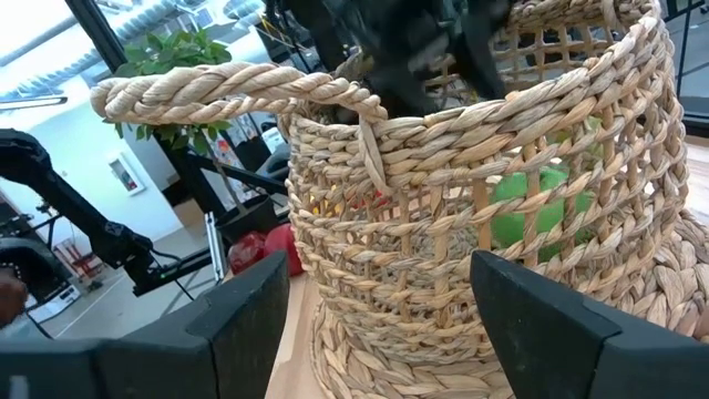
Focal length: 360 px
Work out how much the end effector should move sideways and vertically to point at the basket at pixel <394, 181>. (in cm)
The end effector points straight at the basket at pixel <394, 181> after shifting 0.7 centimeters right and 0.8 centimeters up.
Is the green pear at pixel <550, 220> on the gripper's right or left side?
Relative to my fingers, the green pear at pixel <550, 220> is on my right.
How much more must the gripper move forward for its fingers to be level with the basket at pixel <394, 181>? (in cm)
The remaining forward travel before the fingers are even with the basket at pixel <394, 181> is 5.5 centimeters.
